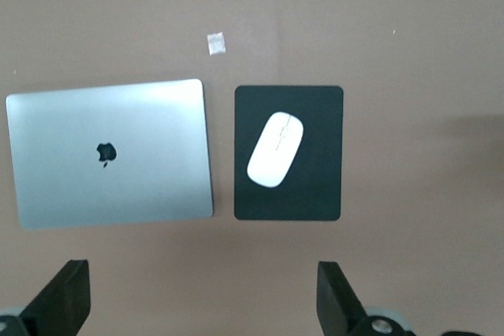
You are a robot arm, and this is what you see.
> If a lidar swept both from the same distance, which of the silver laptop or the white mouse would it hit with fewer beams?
the white mouse
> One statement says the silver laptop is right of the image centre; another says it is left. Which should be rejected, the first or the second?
the first
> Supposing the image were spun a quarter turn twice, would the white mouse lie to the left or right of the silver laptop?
left
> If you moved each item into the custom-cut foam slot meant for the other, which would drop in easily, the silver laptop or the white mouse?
the white mouse
